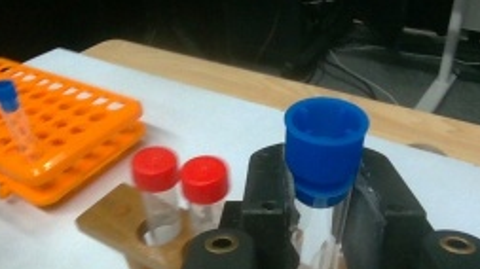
### Depth estimate for the blue-capped tube near (327, 122), please. Measure in cm. Answer in JSON.
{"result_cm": 7.1}

### Depth estimate for the orange rack, please. Measure in cm. Answer in JSON.
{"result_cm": 36.4}

### Depth estimate for the red cap near (203, 184), please. Measure in cm. Answer in JSON.
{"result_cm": 16.7}

### I want to know how far the blue-capped tube near (327, 122) is from the red cap near (203, 184). Measure in cm. Answer in JSON.
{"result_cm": 10.4}

### Tell me if the red cap near (203, 184) is wider than 3cm. Answer in JSON.
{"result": false}

